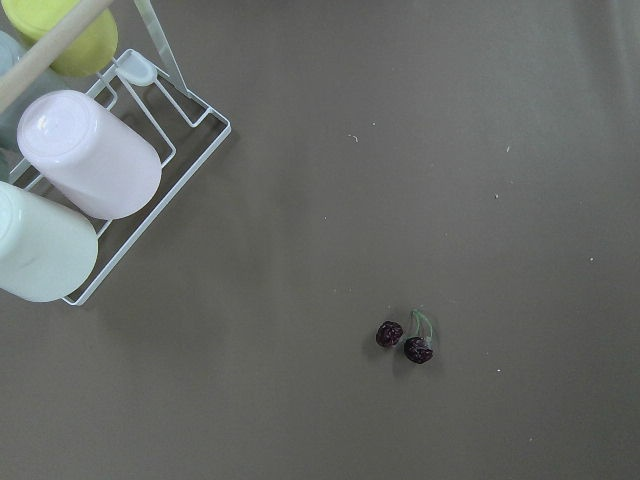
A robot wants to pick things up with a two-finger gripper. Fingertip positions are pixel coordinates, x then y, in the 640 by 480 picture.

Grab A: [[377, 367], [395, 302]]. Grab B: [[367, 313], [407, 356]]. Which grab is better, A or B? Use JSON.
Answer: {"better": "A", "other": "blocked"}

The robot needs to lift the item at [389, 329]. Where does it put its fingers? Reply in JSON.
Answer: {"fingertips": [[386, 358], [388, 311]]}

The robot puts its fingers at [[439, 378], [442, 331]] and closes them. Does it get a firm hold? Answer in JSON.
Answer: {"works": false, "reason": "misses"}

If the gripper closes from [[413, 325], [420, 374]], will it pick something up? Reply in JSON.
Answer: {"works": true}

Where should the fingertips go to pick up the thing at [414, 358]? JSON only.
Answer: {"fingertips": [[413, 373], [418, 327]]}

